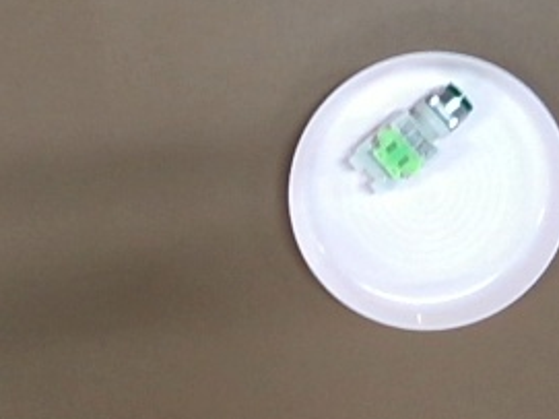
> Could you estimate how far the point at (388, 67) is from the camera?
around 52.3 cm
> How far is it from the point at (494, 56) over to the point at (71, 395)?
around 37.8 cm
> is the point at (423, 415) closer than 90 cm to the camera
yes
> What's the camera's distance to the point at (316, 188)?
around 54.4 cm
